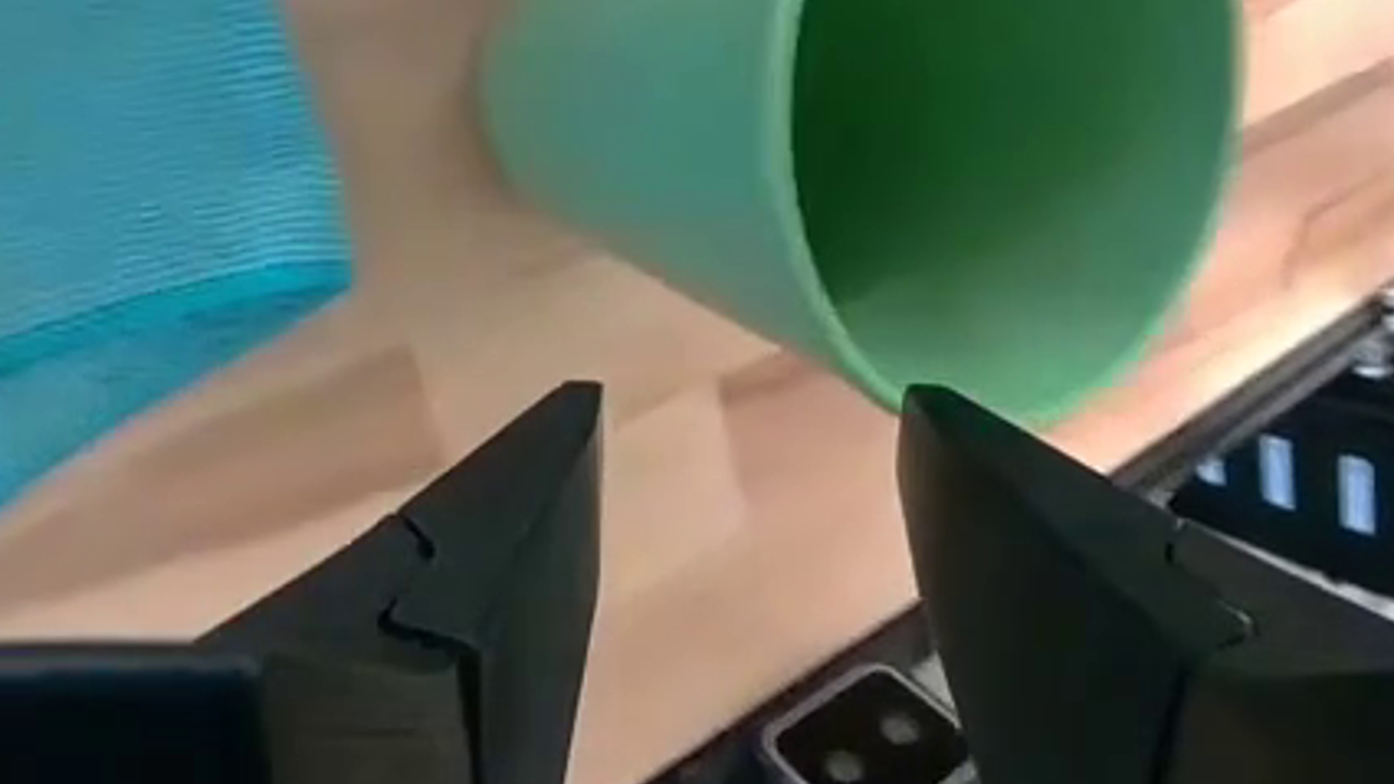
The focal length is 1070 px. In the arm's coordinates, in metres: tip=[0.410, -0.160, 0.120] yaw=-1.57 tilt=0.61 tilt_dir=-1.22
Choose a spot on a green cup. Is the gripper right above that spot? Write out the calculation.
Green cup: pixel (857, 83)
Where the gripper would land: (383, 267)
Gap right in the image ≈ 0.074 m
Gap up in the image ≈ 0.037 m
Image right, in the arm's axes = (cos(yaw), sin(yaw)) = (cos(-1.57), sin(-1.57)) = (0.001, -1.000)
Image up, in the arm's axes = (-sin(yaw), cos(yaw)) = (1.000, 0.001)
Move = gap right × image right + gap up × image up = 0.074 × (0.001, -1.000) + 0.037 × (1.000, 0.001) = (0.037, -0.074) m
Goal = tip + move = (0.410, -0.160) + (0.037, -0.074) = (0.447, -0.234) m
Length of the move = √(0.037² + (-0.074)²) = 0.083 m
Lined up (within 0.02 m)? 0.083 ≥ 0.02, so no
